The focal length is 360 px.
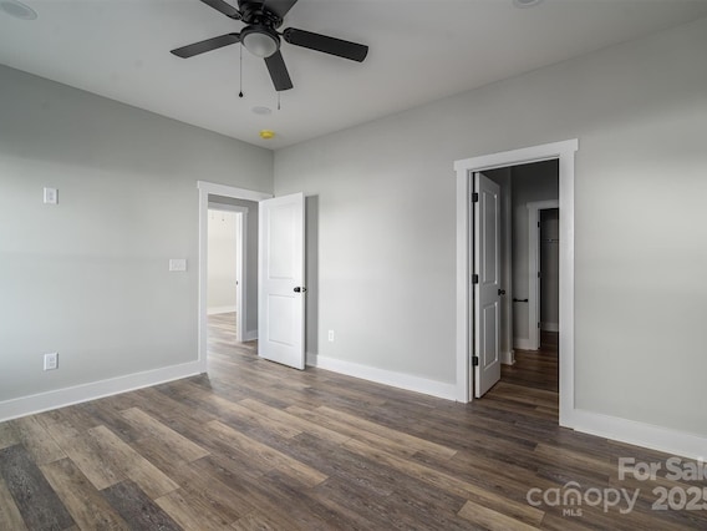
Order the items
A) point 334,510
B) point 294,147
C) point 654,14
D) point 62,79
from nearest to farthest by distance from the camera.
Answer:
1. point 334,510
2. point 654,14
3. point 62,79
4. point 294,147

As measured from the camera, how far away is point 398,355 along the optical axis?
3687 mm

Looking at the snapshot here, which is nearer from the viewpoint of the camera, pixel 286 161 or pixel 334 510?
pixel 334 510

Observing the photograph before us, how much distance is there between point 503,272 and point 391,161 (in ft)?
6.25

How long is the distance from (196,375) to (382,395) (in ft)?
7.00

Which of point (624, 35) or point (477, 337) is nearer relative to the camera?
point (624, 35)

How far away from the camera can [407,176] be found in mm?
3641

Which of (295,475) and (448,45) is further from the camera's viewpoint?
(448,45)

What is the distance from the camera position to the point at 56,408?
305 cm

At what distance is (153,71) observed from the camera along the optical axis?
290 centimetres

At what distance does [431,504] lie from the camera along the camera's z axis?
1.87 metres

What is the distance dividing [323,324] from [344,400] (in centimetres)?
124

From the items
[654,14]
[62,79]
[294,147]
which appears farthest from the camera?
[294,147]

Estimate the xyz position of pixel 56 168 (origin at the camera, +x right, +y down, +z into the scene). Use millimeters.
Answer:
(-2606, -846, 3080)

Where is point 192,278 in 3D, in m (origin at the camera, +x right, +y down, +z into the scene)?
(-1.84, 0.15, 4.02)

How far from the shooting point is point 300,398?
335cm

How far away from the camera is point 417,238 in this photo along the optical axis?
3559 mm

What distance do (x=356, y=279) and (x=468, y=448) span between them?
209 centimetres

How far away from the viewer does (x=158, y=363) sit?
375cm

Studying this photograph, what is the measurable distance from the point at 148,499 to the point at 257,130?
12.0 ft

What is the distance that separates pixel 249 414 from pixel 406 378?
5.08ft

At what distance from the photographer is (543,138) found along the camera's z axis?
2.87m

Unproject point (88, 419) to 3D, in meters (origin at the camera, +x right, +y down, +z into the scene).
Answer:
(-2.15, 1.24, 2.85)
